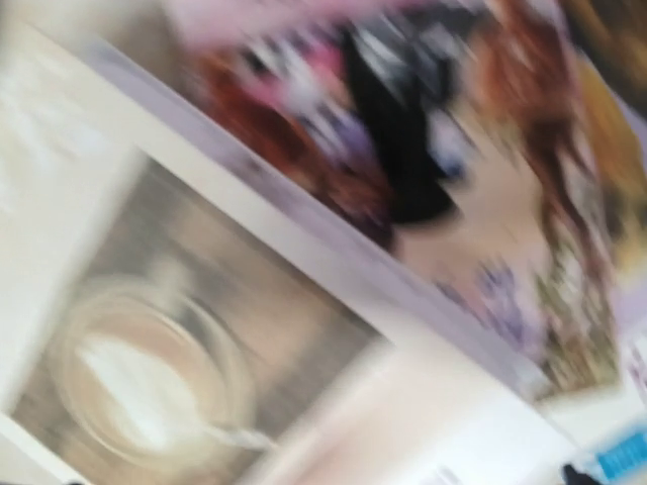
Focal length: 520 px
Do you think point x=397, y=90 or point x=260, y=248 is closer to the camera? point x=260, y=248
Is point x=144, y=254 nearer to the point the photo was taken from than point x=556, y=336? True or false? true
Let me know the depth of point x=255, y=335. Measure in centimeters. 15.4cm
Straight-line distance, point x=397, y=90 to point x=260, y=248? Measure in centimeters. 7.4cm
